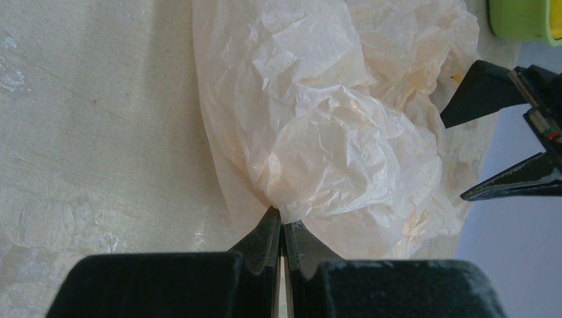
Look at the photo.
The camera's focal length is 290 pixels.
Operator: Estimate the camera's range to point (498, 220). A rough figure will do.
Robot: Approximately 54 cm.
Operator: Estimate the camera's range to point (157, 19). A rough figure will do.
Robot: Approximately 20 cm.
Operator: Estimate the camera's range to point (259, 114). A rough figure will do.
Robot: Approximately 14 cm.
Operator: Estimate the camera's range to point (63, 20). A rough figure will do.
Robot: Approximately 17 cm.
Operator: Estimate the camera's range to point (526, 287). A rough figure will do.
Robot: Approximately 49 cm.
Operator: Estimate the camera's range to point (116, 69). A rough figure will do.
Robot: Approximately 19 cm.
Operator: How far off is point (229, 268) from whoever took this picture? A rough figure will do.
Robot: Approximately 3 cm.
